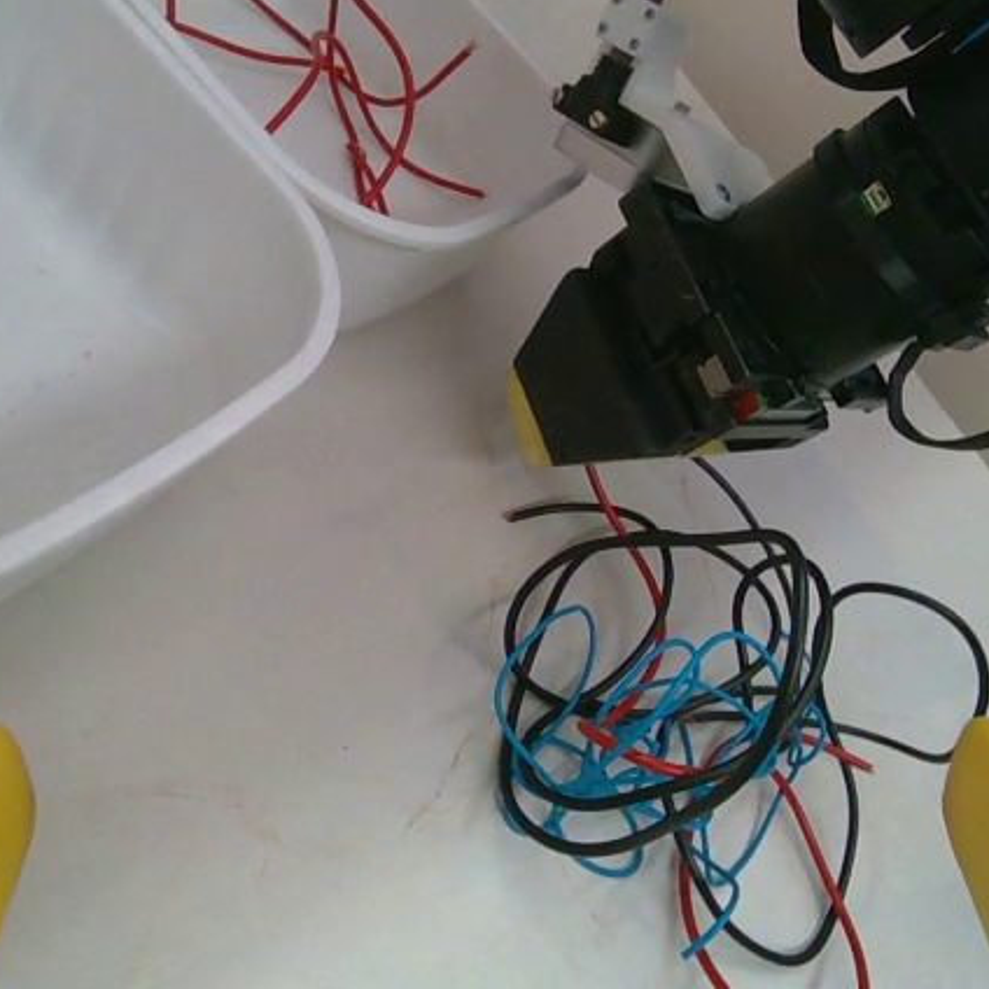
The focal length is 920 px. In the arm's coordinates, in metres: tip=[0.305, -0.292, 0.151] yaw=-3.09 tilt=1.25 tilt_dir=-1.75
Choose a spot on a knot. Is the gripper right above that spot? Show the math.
Knot: pixel (703, 733)
Spot straight below the gripper: below the image
Error right in the image ≈ 0.171 m
Error up in the image ≈ 0.089 m
Image right, in the arm's axes = (cos(yaw), sin(yaw)) = (cos(-3.09), sin(-3.09)) = (-0.999, -0.052)
Image up, in the arm's axes = (-sin(yaw), cos(yaw)) = (0.052, -0.999)
Move = error right × image right + error up × image up = 0.171 × (-0.999, -0.052) + 0.089 × (0.052, -0.999) = (-0.166, -0.098) m
New position = tip + move = (0.305, -0.292) + (-0.166, -0.098) = (0.139, -0.390) m
Distance to move = √((-0.166)² + (-0.098)²) = 0.193 m
Lined up (within 0.02 m)? 0.193 ≥ 0.02, so no
